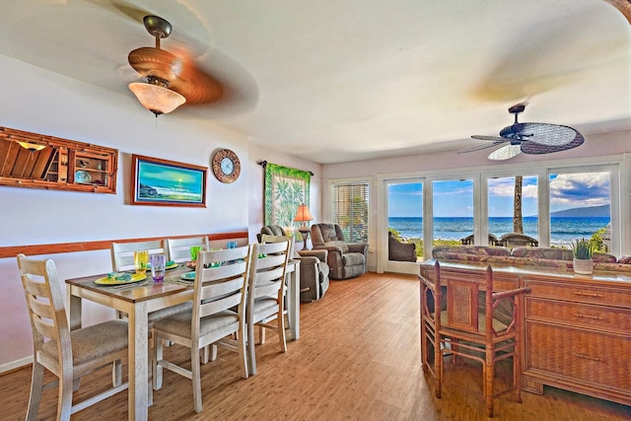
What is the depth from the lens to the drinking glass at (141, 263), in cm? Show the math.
Opposite edges: (142, 250), (142, 273)
Actual span parallel to the image plane ≈ 16.6 cm
Span in the image = 273 - 250 = 23 px
Focal length ≈ 280 px
Distance from the camera = focal length * actual span / span in the image = 280 * 16.6 / 23 = 202.1 cm
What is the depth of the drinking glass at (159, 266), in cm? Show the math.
Opposite edges: (157, 253), (157, 282)
Actual span parallel to the image plane ≈ 19.9 cm
Span in the image = 282 - 253 = 29 px
Distance from the camera = focal length * actual span / span in the image = 280 * 19.9 / 29 = 192.1 cm
